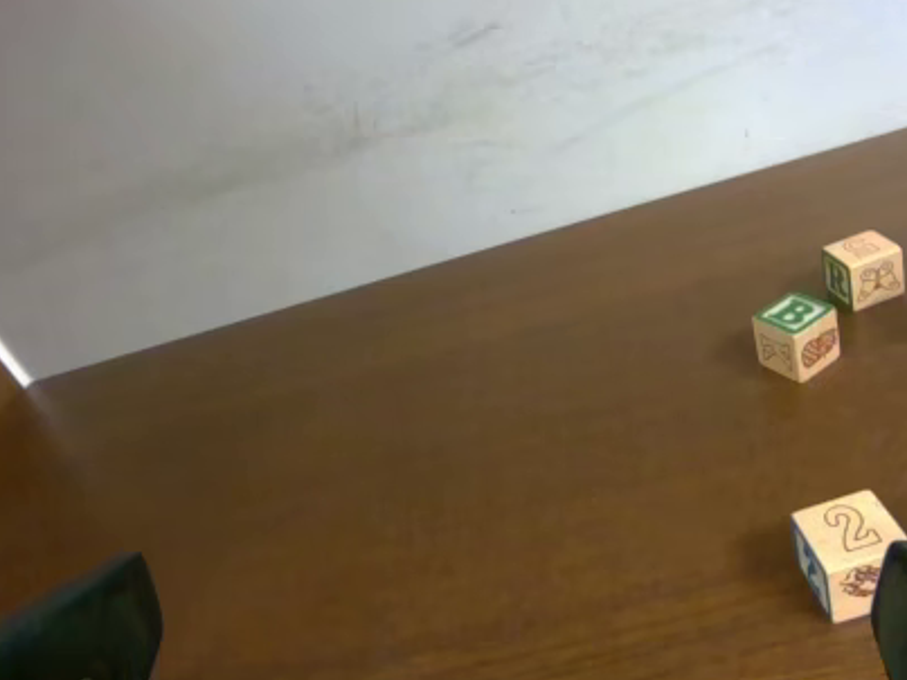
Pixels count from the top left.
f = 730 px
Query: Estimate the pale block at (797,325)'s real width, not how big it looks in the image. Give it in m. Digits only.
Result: 0.040
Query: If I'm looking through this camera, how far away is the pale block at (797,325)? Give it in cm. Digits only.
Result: 36.1
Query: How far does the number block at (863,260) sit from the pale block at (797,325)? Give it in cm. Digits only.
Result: 6.6
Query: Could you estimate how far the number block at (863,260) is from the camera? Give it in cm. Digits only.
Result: 39.2
